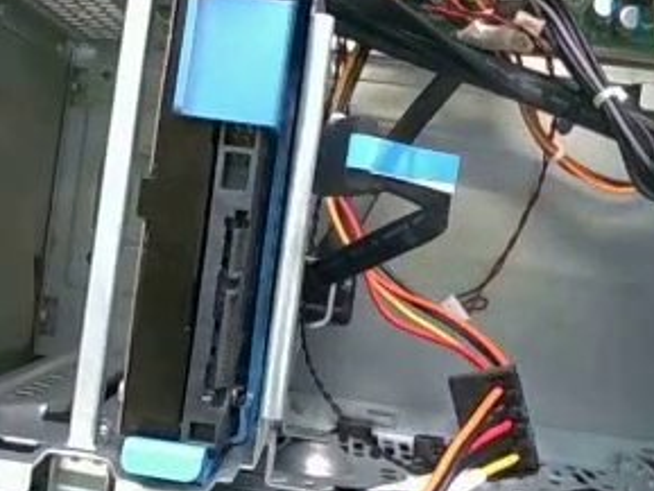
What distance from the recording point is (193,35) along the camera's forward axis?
180 mm

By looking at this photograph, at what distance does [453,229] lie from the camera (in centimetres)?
33.9

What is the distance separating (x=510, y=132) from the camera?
33.9 cm

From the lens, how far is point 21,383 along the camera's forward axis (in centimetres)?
25.5

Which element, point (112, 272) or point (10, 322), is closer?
point (112, 272)

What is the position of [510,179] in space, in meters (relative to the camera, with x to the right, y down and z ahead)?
(0.068, -0.025, 0.339)

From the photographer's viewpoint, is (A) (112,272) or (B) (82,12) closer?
(A) (112,272)

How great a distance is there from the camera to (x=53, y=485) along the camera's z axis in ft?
0.61

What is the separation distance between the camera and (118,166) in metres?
0.18

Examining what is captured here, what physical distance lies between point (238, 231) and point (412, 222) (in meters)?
0.04

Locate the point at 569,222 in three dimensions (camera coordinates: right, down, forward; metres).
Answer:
(0.090, -0.009, 0.338)

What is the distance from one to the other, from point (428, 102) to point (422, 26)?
1.63 inches

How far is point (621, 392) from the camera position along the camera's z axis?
13.36 inches

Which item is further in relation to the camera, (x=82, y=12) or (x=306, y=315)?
(x=82, y=12)

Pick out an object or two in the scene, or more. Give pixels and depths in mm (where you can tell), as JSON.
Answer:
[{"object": "disk", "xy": [222, 261], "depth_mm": 188}, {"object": "blue flat-cable plug", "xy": [388, 154]}]

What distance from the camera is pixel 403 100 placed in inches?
13.19
